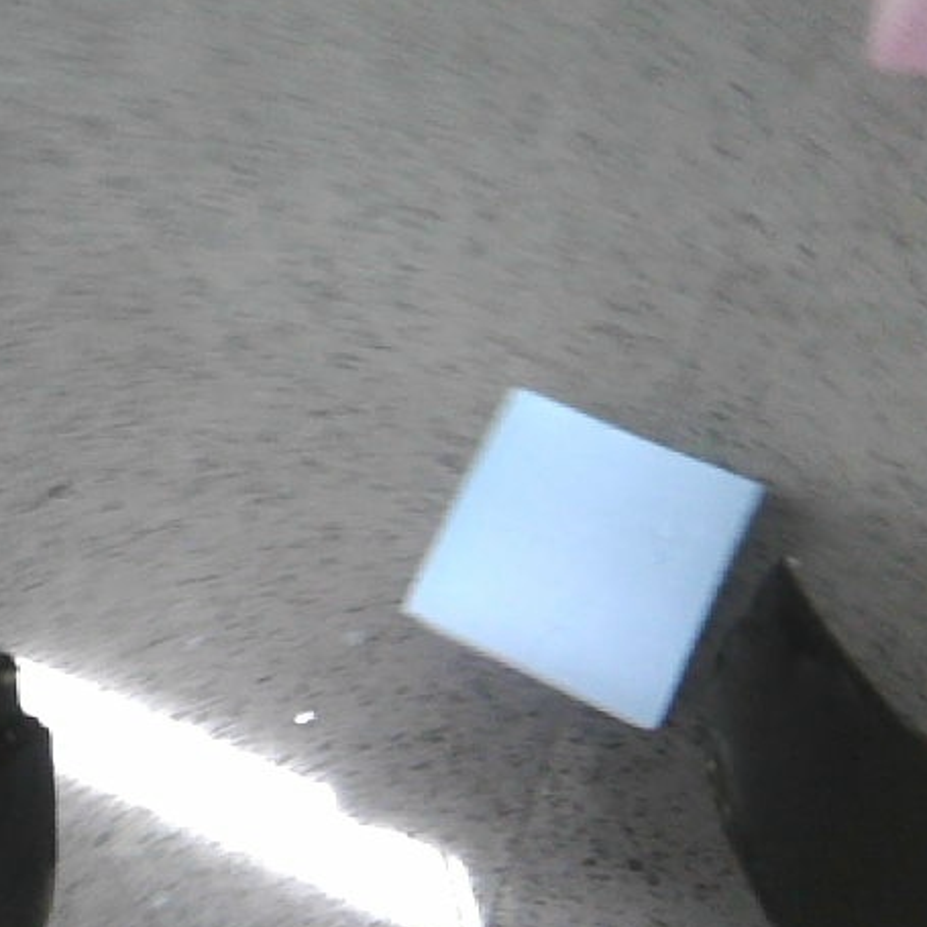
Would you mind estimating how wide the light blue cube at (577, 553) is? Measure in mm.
About 60 millimetres.

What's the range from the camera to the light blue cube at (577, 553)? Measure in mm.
228 millimetres or so.

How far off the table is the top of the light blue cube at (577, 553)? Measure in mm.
Its top is 58 millimetres up.

